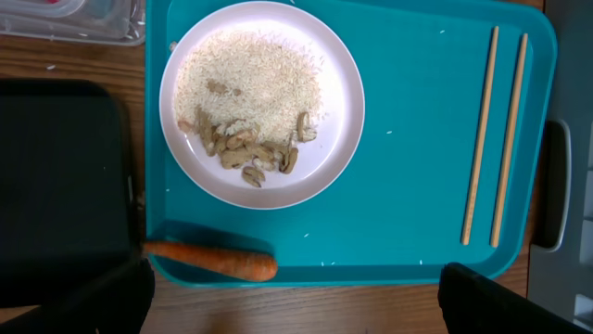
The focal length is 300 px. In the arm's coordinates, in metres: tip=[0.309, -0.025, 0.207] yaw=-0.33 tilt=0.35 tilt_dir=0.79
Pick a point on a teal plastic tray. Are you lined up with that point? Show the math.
Teal plastic tray: pixel (373, 233)
Spot straight below the gripper: (263, 174)
Offset right in the image ~ 0.121 m
Offset up in the image ~ -0.070 m
Image right, in the arm's axes = (cos(yaw), sin(yaw)) = (cos(-0.33), sin(-0.33)) = (0.946, -0.324)
Image up, in the arm's axes = (-sin(yaw), cos(yaw)) = (0.324, 0.946)
Move = offset right * image right + offset up * image up = 0.121 * (0.946, -0.324) + (-0.070) * (0.324, 0.946) = (0.092, -0.105) m
Target = tip + move = (0.309, -0.025) + (0.092, -0.105) = (0.401, -0.130) m
Distance to move = sqrt(0.092**2 + (-0.105)**2) = 0.140 m
Lined up (within 0.02 m)? 0.140 >= 0.02, so no
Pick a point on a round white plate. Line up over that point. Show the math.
Round white plate: pixel (269, 18)
Spot straight below the gripper: (263, 174)
Offset right in the image ~ 0.005 m
Offset up in the image ~ 0.142 m
Image right, in the arm's axes = (cos(yaw), sin(yaw)) = (cos(-0.33), sin(-0.33)) = (0.946, -0.324)
Image up, in the arm's axes = (-sin(yaw), cos(yaw)) = (0.324, 0.946)
Move = offset right * image right + offset up * image up = 0.005 * (0.946, -0.324) + 0.142 * (0.324, 0.946) = (0.051, 0.133) m
Target = tip + move = (0.309, -0.025) + (0.051, 0.133) = (0.360, 0.108) m
Distance to move = sqrt(0.051**2 + 0.133**2) = 0.142 m
Lined up before moving (within 0.02 m)? 0.142 >= 0.02, so no
